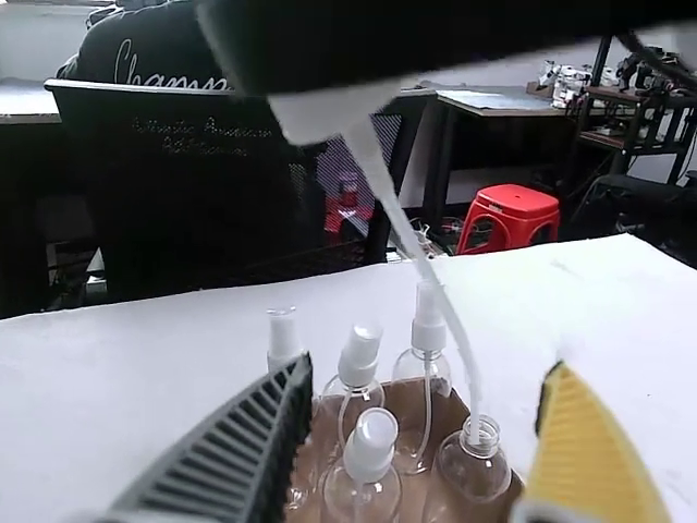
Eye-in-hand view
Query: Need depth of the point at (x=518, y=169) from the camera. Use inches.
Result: 92.3
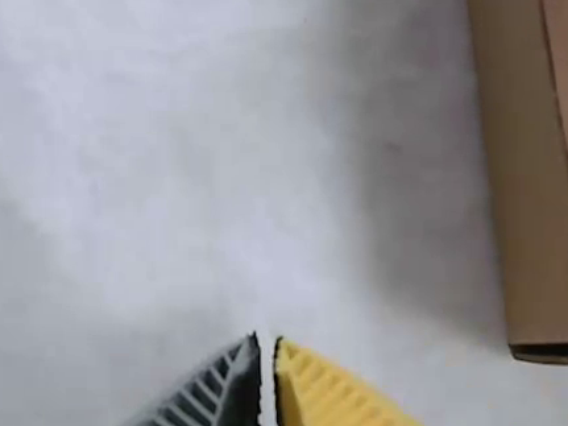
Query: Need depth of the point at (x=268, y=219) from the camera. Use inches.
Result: 6.2
